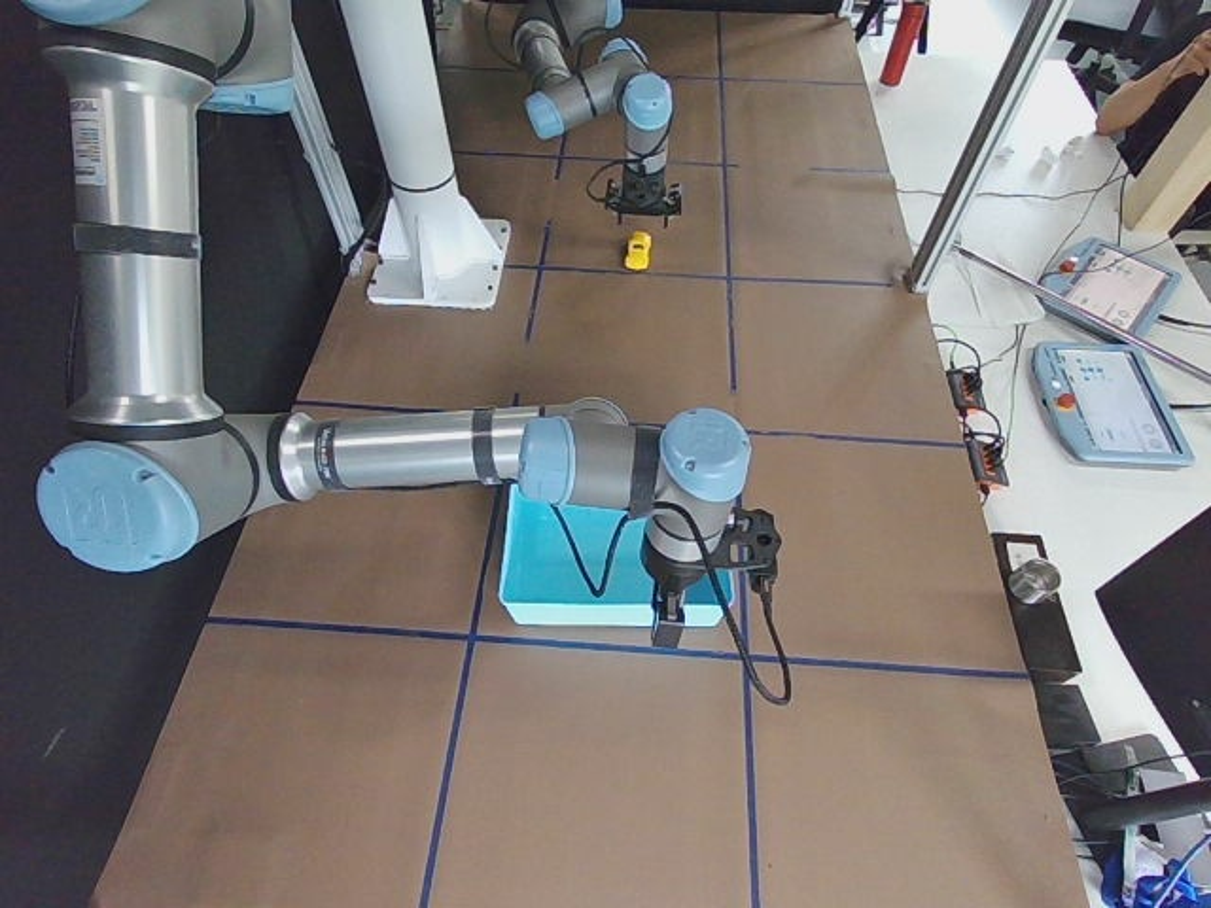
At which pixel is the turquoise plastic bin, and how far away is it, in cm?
(562, 566), 107.3 cm
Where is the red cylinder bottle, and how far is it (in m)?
(901, 46), 2.021 m
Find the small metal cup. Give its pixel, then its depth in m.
(1034, 579), 1.087 m
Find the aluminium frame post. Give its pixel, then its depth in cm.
(1039, 29), 101.8 cm
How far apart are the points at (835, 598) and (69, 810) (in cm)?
109.2
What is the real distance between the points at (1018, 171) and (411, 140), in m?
1.59
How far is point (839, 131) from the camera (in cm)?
178.6
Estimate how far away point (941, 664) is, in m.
1.00
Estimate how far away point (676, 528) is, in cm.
63.0
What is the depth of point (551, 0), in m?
1.42
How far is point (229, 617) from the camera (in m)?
1.04
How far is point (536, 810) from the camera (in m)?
0.90
